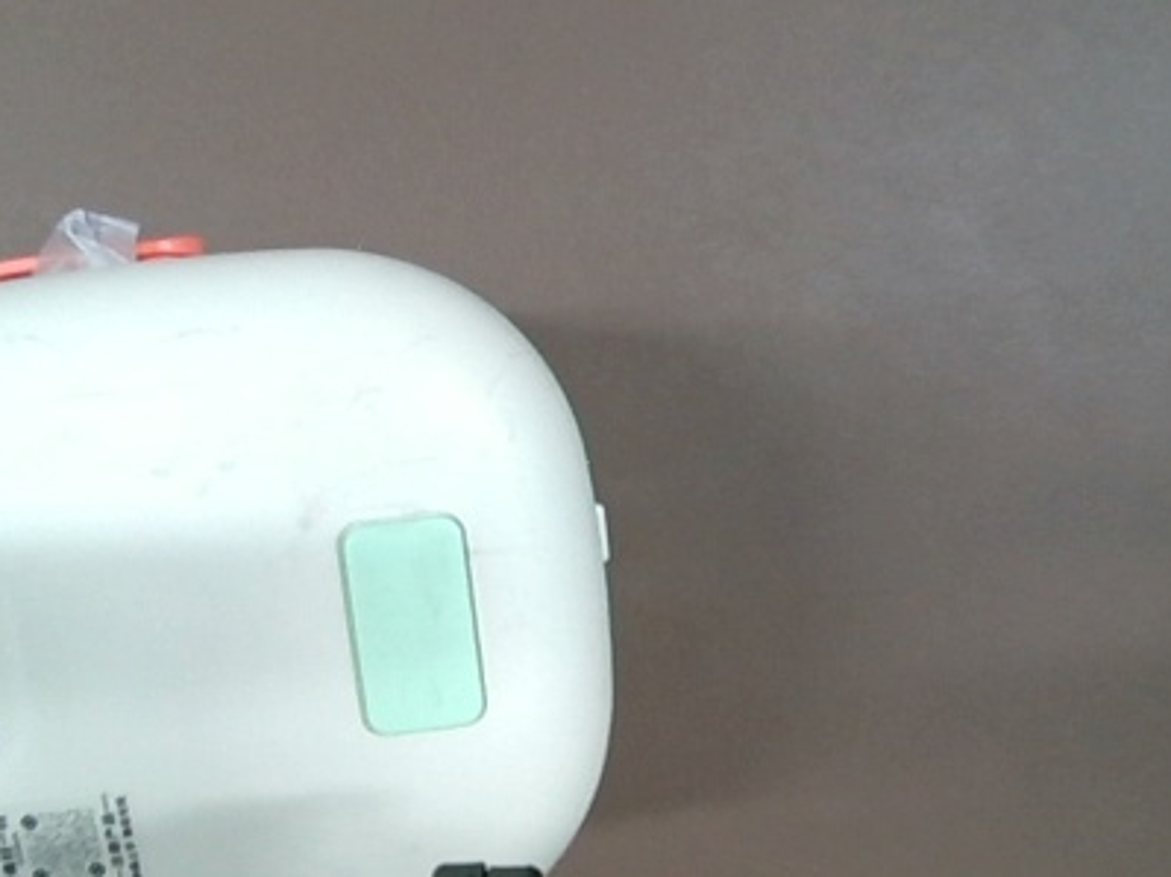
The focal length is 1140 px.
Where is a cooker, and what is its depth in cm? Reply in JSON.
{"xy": [177, 611], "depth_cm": 23.2}
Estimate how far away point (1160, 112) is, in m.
0.398
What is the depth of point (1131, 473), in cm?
41.2
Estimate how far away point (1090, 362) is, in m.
0.408
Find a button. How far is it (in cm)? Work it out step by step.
Position in the image: (415, 623)
Opposite edges: (397, 516), (428, 731)
Size in the image = √((428 − 397)² + (731 − 516)²) = 217 px
True size ≈ 4.5 cm
Distance = focal length × true size / size in the image = 1140 × 4.5 / 217 = 23.6 cm
